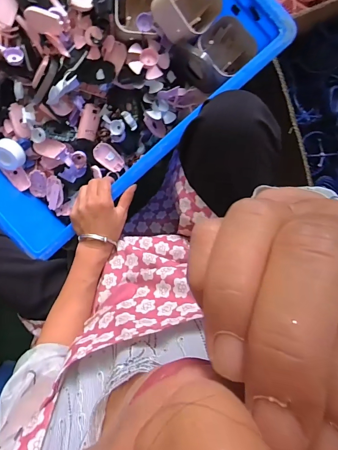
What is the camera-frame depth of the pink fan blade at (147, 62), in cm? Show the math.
Edge pixels: (126, 60), (169, 60)
Actual size across the line of sight ~ 7.7 cm
Size in pixels = 169 - 126 = 43 px
Focal length ~ 300 px
Distance = focal length * actual size / size in pixels = 300 * 7.7 / 43 = 53.7 cm
